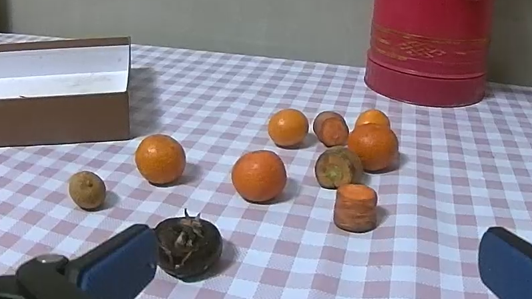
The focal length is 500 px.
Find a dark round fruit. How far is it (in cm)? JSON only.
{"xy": [189, 242], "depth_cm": 26.7}
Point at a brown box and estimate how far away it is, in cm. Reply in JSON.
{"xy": [48, 109], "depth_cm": 39.5}
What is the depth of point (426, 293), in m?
0.268
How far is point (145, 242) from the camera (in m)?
0.121
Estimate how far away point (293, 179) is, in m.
0.391
